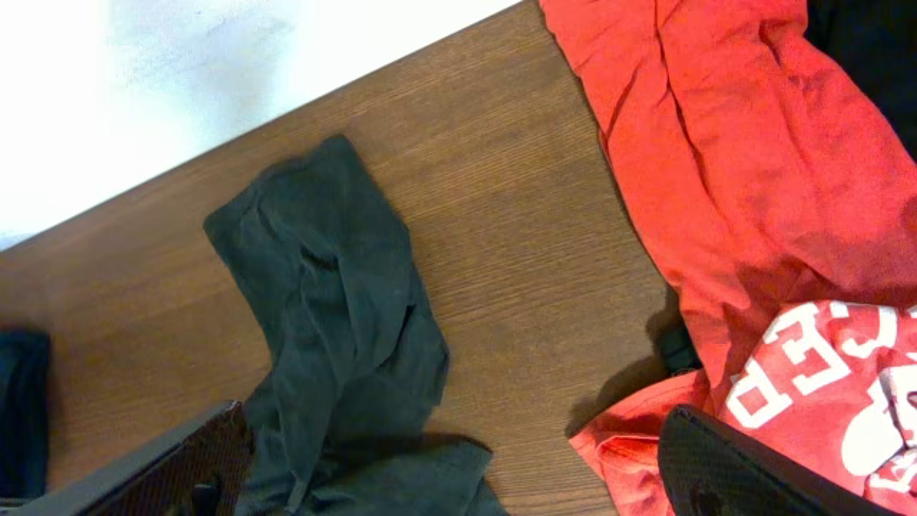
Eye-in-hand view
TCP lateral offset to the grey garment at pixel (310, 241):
130 mm to the left
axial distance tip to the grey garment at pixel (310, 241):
307 mm
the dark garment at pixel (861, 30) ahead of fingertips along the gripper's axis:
262 mm
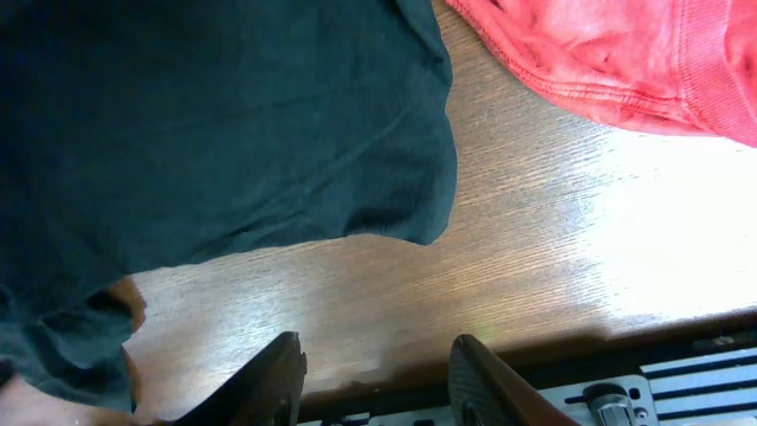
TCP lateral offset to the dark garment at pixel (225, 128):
98 mm to the left
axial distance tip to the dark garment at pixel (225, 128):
175 mm
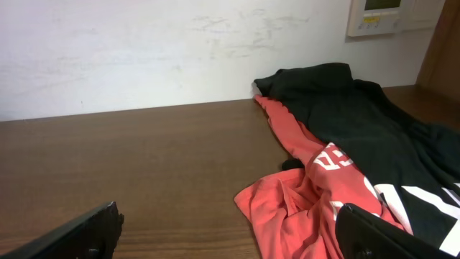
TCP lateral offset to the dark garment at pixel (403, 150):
238 mm to the right
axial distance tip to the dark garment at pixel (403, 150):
205 mm
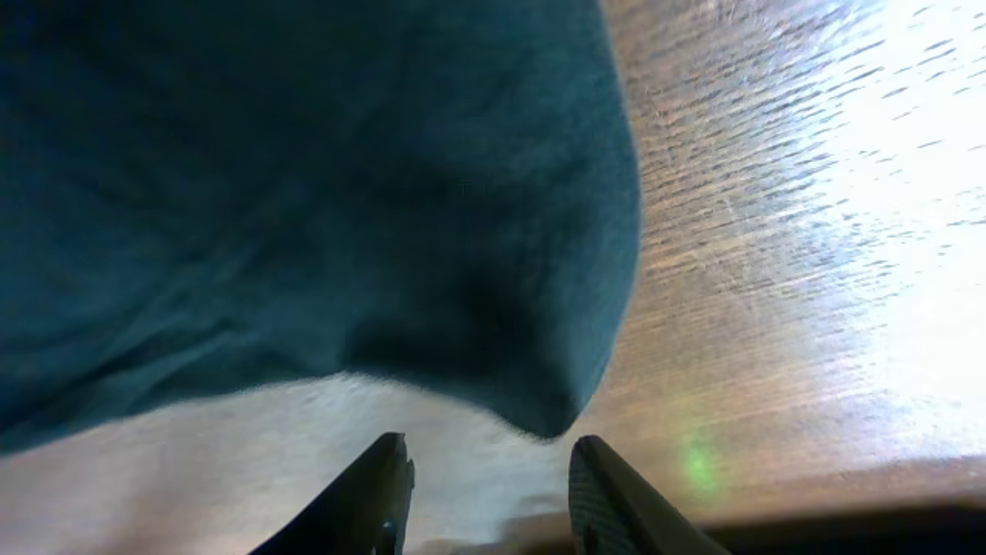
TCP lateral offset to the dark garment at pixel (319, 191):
36 mm to the left
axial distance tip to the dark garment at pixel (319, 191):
32 mm
